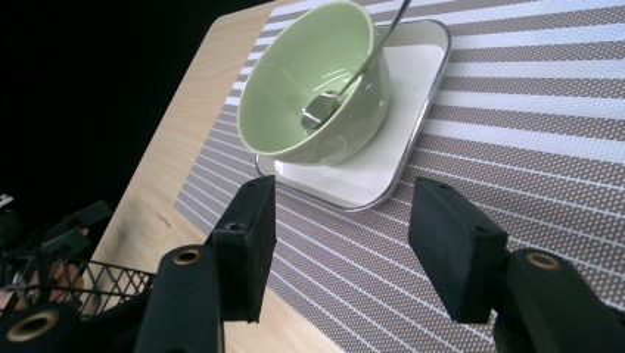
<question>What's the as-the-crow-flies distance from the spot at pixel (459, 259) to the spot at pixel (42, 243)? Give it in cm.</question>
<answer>approx 49.9 cm</answer>
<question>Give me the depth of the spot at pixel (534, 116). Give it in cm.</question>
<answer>Its depth is about 18.0 cm.</answer>
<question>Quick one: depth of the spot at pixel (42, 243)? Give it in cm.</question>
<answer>Around 39.9 cm.</answer>
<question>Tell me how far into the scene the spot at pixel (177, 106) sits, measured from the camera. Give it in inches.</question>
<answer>Roughly 21.1 in from the viewpoint.</answer>
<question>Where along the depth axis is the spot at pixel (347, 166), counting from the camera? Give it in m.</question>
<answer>Estimated at 0.248 m.</answer>
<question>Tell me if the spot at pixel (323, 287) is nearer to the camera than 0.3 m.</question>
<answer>Yes</answer>
